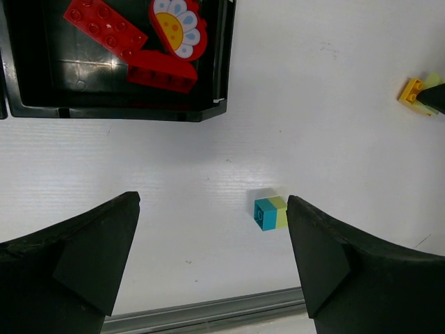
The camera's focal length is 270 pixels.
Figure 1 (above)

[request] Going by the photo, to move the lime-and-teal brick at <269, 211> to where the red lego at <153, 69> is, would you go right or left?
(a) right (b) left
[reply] (b) left
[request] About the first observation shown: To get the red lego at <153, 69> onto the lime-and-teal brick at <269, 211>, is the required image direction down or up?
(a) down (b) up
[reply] (a) down
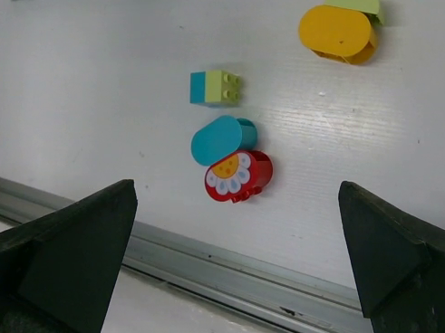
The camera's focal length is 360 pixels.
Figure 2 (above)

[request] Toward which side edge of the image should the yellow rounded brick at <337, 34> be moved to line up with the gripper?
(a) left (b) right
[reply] (a) left
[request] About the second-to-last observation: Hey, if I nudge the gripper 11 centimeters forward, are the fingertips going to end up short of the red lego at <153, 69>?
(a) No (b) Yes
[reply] (b) Yes
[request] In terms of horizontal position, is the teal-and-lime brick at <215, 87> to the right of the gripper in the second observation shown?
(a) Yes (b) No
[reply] (b) No
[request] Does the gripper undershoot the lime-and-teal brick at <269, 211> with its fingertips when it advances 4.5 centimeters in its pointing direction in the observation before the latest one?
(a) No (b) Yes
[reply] (b) Yes
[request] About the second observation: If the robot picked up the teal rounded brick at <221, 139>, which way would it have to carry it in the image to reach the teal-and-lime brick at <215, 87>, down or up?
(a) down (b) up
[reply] (b) up
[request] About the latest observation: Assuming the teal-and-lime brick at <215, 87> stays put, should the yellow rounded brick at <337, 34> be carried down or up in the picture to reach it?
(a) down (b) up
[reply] (a) down
